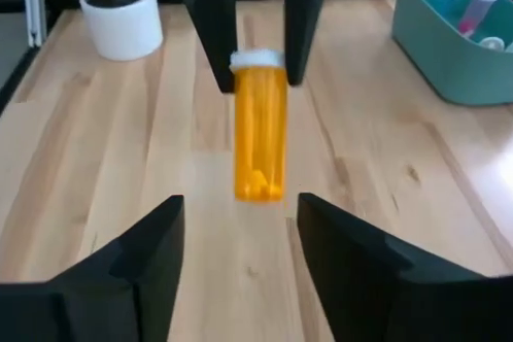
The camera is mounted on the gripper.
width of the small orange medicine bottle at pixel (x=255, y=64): 20mm
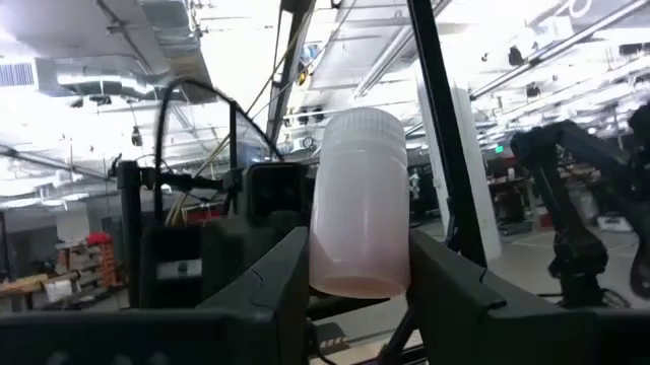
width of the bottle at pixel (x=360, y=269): 29mm
